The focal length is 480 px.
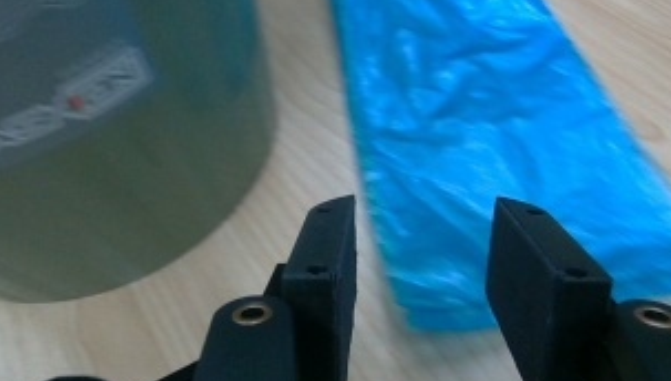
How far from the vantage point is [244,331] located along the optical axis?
0.066m

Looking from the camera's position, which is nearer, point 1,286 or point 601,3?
point 1,286

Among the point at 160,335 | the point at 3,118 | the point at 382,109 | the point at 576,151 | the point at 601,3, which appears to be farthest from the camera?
the point at 601,3

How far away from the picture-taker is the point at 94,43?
0.407ft

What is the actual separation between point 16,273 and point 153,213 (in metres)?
0.048

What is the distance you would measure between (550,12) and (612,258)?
5.54 inches

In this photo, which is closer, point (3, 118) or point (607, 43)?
point (3, 118)

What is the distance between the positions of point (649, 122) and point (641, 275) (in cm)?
7.8

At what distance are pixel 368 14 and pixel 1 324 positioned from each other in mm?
208

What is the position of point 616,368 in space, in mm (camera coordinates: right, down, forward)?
(39, 25, 63)

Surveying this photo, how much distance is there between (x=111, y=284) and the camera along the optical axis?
0.184 m

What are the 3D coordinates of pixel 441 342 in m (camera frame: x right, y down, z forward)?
(0.036, 0.052, 0.160)

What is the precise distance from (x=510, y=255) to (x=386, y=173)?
111 mm

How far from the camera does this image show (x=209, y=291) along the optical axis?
0.181 m

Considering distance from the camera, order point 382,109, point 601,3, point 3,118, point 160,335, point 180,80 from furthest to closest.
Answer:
point 601,3 → point 382,109 → point 160,335 → point 180,80 → point 3,118

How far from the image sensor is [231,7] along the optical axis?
6.34 inches

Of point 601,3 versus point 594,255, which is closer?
point 594,255

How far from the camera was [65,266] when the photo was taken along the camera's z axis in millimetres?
169

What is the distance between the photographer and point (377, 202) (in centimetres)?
19.0

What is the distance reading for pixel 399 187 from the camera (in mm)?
194

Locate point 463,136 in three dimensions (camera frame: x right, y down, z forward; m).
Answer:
(0.056, -0.023, 0.205)

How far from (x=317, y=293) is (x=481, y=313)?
10.7cm

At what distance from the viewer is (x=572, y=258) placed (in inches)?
2.92
